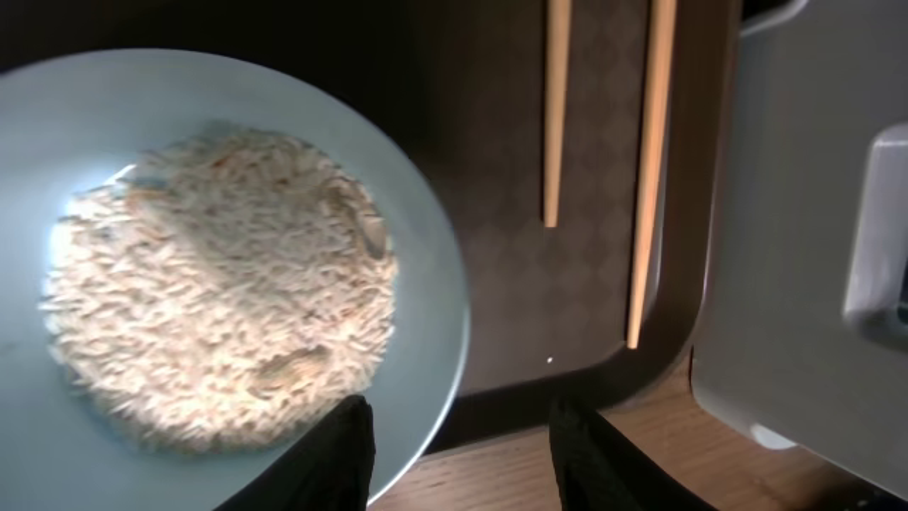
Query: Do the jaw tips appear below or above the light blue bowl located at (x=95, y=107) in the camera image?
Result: below
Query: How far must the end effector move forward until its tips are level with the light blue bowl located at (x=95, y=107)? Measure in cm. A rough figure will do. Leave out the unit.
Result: 3
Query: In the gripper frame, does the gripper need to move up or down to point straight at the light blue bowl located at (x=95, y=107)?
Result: up
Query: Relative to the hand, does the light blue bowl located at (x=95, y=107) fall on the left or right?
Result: left
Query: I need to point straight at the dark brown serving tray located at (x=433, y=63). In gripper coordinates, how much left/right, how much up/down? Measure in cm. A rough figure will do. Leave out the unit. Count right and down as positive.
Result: [-1, -6]
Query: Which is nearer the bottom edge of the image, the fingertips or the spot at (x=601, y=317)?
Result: the fingertips
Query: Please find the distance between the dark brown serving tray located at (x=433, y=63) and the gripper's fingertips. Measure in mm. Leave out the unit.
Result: 105
